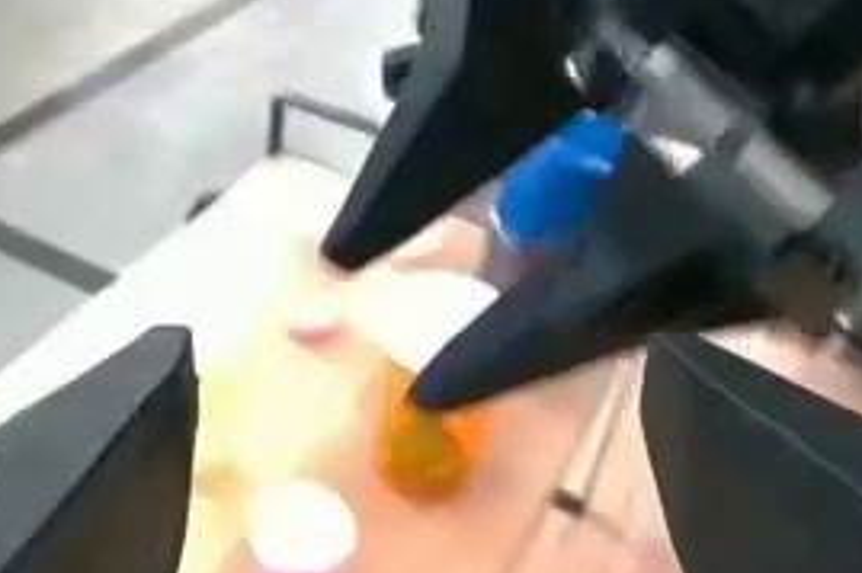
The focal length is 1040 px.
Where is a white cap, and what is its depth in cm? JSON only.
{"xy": [299, 523], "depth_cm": 27.1}
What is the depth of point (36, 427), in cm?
7.9
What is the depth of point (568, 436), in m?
0.39
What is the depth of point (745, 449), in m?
0.09
